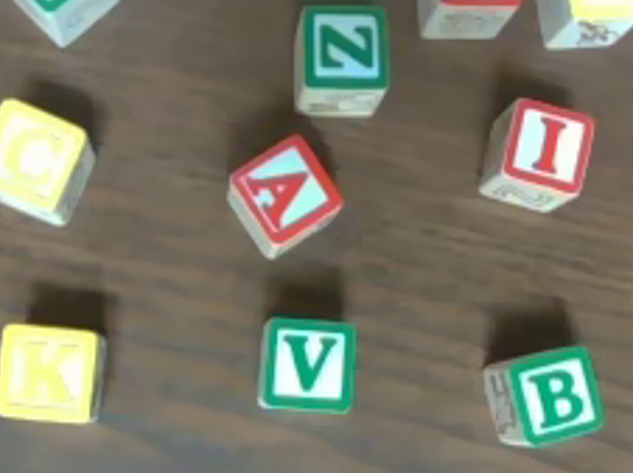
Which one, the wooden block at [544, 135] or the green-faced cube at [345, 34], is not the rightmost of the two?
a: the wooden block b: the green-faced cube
b
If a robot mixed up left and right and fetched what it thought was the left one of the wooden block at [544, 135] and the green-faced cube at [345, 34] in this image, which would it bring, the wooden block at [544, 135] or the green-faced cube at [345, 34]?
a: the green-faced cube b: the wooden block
b
